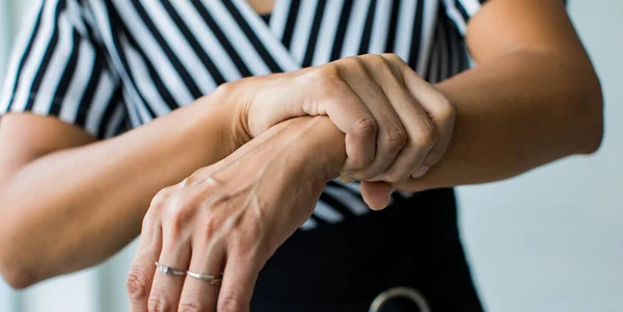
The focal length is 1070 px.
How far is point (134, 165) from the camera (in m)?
0.67
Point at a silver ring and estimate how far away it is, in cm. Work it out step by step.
Pixel: (207, 278)
Opposite edges: (186, 273), (222, 280)
Apparent span = sqrt((222 - 186)^2 + (280 - 273)^2) = 37 px
Real span ≈ 1.9 cm
Distance = focal length * real span / apparent span = 1070 * 1.9 / 37 = 54.9 cm
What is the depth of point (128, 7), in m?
0.78
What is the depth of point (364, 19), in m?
0.78
